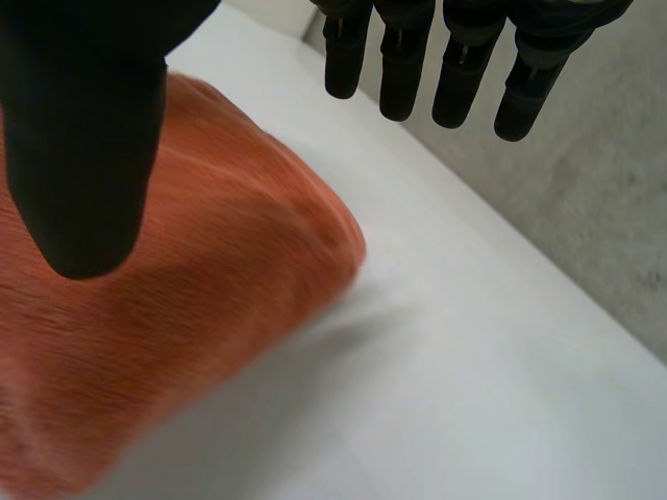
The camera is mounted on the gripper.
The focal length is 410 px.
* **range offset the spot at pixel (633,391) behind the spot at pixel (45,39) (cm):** 35.7
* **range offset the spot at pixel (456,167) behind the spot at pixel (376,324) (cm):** 43.5
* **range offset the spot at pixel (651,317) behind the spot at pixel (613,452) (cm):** 24.5
